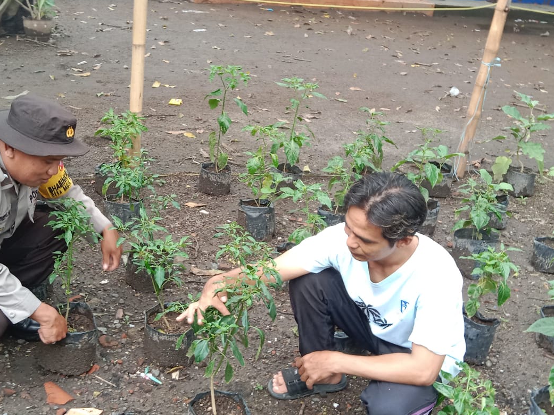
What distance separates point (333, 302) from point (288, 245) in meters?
1.23

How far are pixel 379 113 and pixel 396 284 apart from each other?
3595 millimetres

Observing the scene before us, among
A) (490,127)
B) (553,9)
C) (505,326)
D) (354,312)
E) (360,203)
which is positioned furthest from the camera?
(553,9)

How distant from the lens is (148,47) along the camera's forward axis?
27.1 ft

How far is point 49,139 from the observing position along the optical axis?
2496 mm

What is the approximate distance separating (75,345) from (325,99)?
4.85 metres

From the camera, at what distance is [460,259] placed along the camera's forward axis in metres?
4.19

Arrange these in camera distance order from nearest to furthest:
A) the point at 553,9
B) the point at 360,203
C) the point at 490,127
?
the point at 360,203, the point at 490,127, the point at 553,9

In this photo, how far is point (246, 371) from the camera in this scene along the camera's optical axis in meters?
3.19

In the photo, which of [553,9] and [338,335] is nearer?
[338,335]

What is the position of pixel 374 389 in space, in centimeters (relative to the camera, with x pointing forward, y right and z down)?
(263, 38, 72)

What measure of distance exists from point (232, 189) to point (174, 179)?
460 millimetres

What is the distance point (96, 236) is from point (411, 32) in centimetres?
903

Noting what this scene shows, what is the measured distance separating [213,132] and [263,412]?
2.26 meters

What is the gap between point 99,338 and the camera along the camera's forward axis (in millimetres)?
3236

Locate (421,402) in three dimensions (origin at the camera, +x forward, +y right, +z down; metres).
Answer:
(2.54, 0.55, 0.74)

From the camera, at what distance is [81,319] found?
3.06m

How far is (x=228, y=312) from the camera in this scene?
2497 mm

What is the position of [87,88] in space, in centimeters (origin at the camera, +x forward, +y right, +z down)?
(656, -196, -123)

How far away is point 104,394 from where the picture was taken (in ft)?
9.56

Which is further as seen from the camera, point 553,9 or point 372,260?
point 553,9

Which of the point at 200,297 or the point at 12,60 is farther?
the point at 12,60

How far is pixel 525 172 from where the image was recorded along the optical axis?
540 centimetres
